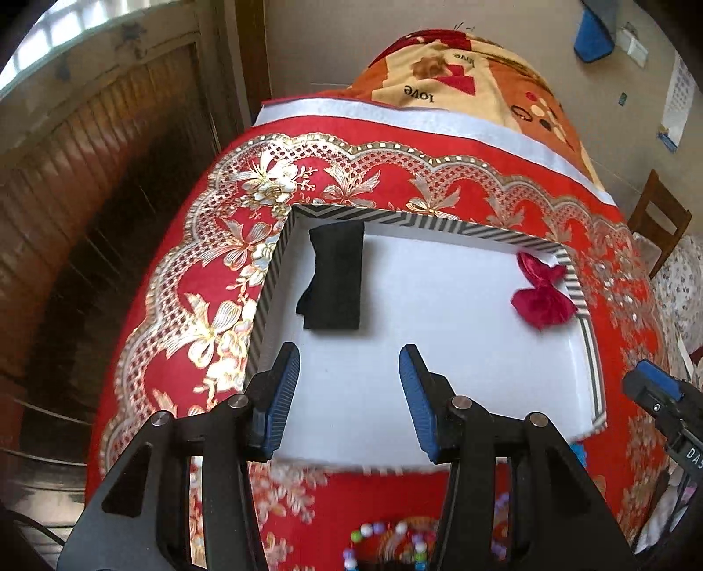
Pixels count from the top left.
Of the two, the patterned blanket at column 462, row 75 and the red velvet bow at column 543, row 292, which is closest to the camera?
the red velvet bow
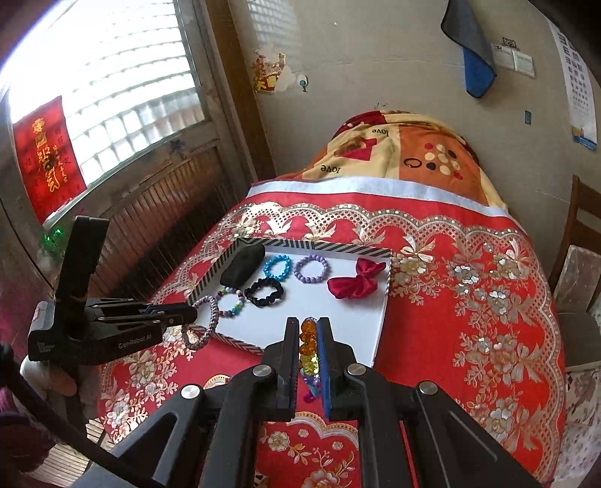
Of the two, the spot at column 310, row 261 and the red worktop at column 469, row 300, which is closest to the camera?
the red worktop at column 469, row 300
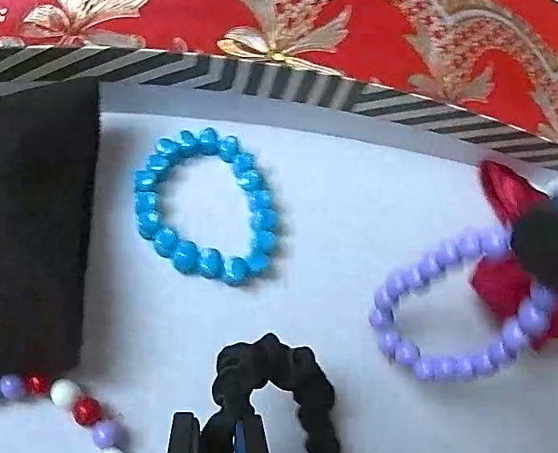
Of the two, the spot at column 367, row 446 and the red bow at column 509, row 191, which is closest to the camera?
the spot at column 367, row 446
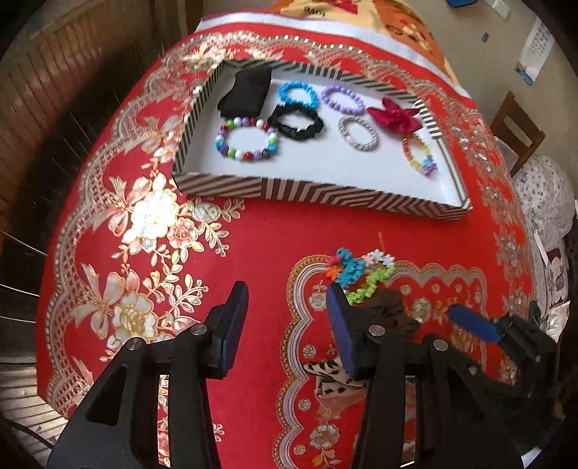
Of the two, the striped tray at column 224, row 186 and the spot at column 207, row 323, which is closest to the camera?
the spot at column 207, row 323
